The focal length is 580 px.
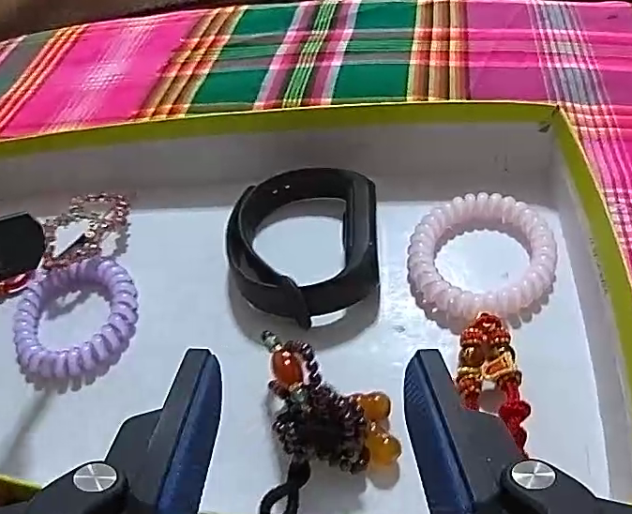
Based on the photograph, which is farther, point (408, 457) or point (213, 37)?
point (213, 37)

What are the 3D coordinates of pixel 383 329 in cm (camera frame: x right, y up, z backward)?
(2.2, -2.4, -18.5)

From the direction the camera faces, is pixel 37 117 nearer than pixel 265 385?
No

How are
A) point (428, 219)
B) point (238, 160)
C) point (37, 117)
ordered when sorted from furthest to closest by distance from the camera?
1. point (37, 117)
2. point (238, 160)
3. point (428, 219)

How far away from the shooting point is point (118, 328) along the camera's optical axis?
0.191 metres

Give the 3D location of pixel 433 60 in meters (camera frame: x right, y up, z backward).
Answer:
(0.063, 0.103, -0.288)

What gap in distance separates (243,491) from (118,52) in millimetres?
303

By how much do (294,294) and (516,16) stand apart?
241 millimetres

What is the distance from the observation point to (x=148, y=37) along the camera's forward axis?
0.355 m

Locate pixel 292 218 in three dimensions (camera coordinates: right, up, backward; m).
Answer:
(-0.009, 0.015, -0.224)

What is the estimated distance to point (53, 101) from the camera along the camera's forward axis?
0.325 metres

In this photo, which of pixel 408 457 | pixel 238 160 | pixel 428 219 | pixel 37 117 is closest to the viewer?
pixel 408 457

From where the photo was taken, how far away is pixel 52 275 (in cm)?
21.3

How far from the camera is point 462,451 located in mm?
87

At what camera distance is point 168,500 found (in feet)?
0.254

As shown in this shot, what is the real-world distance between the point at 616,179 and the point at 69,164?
240mm

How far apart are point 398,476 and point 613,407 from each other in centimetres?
6.5

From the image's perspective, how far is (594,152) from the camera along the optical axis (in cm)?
22.9

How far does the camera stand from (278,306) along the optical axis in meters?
0.187

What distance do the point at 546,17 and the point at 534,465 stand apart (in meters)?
0.307

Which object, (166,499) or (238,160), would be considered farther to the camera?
(238,160)

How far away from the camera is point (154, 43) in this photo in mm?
348

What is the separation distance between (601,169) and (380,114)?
9.8 cm
